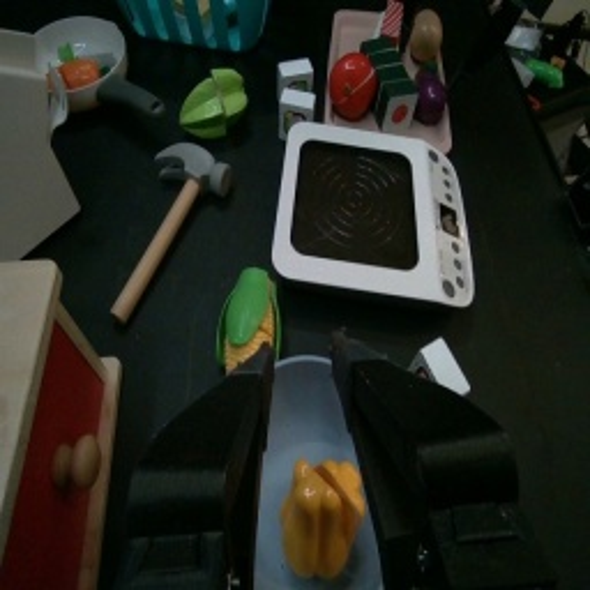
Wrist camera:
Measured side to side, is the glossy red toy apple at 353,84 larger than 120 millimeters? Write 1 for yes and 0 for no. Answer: 0
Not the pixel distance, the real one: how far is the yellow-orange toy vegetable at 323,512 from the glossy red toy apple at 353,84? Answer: 347 millimeters
